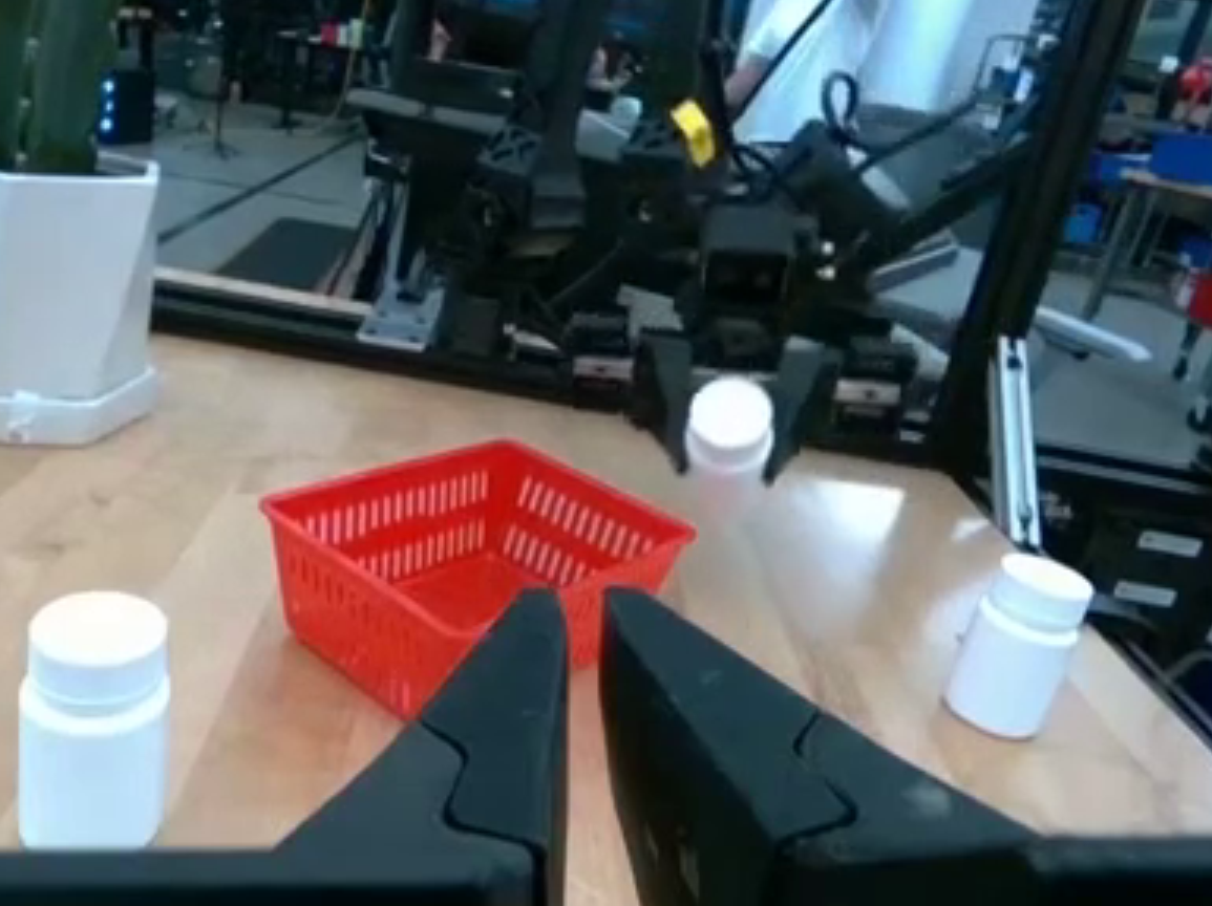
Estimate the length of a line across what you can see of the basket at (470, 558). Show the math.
Physical span ≈ 17.2 cm
Edge pixels: (285, 619), (682, 520)
Span in pixels = √((682 - 285)² + (619 - 520)²) = 409 px
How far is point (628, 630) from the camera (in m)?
0.09
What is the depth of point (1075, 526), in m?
0.76
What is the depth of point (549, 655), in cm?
8.7
